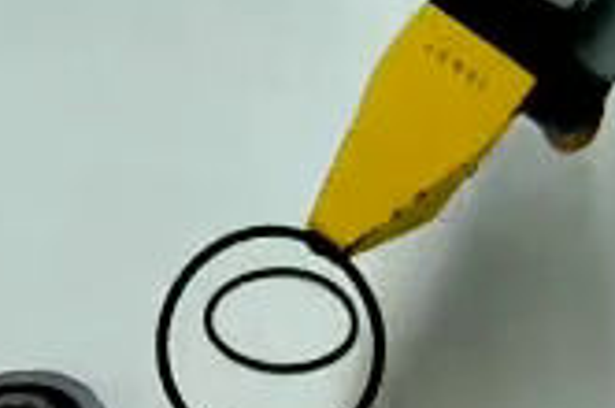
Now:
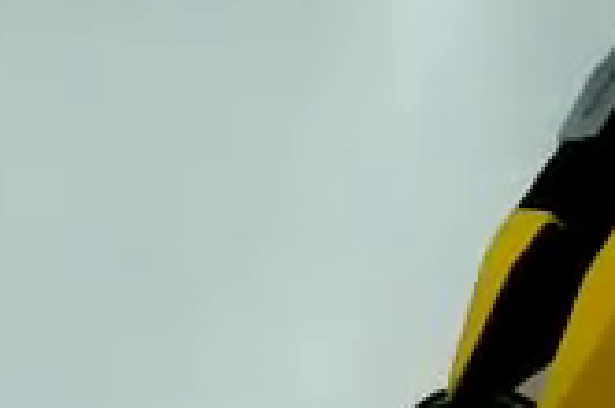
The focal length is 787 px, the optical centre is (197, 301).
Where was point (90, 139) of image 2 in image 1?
[12, 99]
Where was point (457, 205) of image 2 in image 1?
[306, 140]
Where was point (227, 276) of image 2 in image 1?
[102, 189]
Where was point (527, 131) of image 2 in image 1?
hidden
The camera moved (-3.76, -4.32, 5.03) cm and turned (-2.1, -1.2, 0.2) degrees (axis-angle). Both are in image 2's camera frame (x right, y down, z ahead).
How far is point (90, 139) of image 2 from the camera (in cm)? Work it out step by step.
Same point in image 1: (12, 99)
Lens distortion: too large to triangulate
Depth by eye ≈ 29.7 cm
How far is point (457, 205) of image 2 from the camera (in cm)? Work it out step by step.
Same point in image 1: (306, 140)
Lens distortion: too large to triangulate
Depth by eye ≈ 25.2 cm
